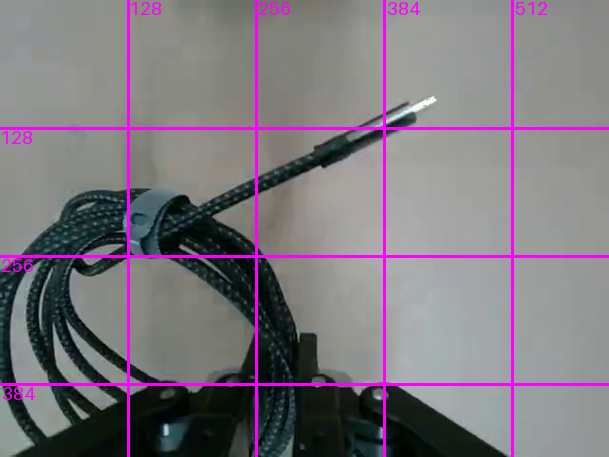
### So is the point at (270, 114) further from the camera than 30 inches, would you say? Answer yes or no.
no

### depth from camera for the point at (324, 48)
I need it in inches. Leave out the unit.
10.6

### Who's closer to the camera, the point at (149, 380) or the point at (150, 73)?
point at (149, 380)

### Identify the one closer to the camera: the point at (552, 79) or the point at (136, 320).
point at (552, 79)

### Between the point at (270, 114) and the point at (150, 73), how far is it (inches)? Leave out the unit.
4.0

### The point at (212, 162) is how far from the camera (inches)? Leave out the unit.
11.7

